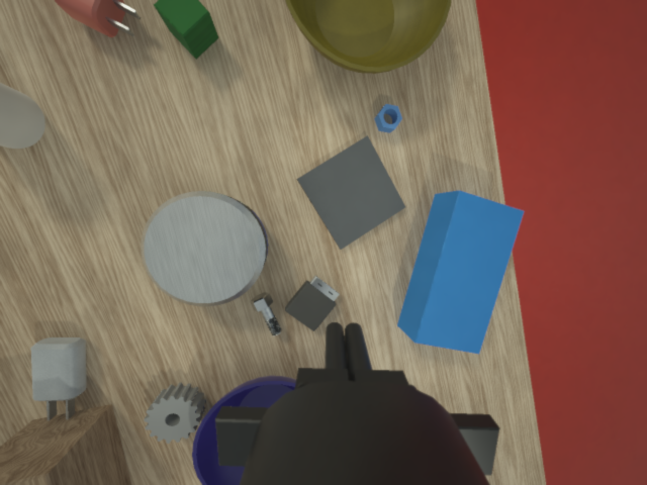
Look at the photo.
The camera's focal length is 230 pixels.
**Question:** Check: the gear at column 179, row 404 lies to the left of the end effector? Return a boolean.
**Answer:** True

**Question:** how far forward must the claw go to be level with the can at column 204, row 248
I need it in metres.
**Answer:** 0.032 metres.

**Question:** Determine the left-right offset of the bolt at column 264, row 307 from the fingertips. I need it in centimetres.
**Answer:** Left 6.3 centimetres.

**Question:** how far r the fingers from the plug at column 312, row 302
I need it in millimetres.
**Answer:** 72 millimetres.

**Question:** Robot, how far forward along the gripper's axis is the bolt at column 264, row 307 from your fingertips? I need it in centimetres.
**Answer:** 5.4 centimetres.

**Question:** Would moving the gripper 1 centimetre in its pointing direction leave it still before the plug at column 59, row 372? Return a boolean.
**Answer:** True

